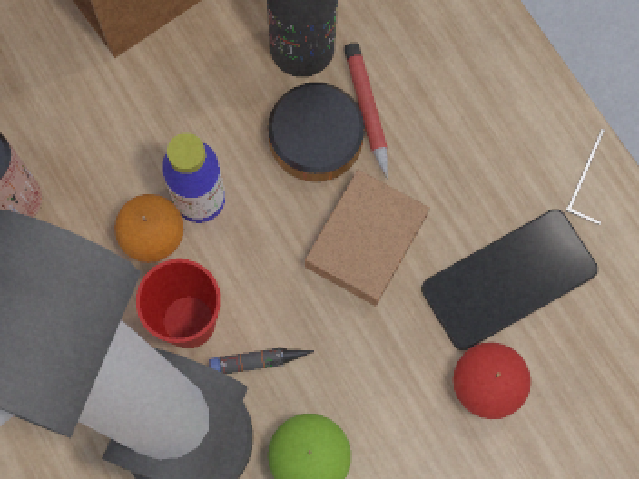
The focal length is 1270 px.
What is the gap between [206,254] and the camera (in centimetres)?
112.7

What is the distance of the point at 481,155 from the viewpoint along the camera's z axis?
3.778 ft

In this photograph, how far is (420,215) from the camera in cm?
110.7

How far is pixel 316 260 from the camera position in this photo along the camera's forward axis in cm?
109.6

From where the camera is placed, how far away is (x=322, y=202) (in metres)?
1.139

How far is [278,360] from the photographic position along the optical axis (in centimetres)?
109.0

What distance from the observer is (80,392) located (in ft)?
2.053

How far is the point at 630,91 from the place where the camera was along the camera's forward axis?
1926 millimetres
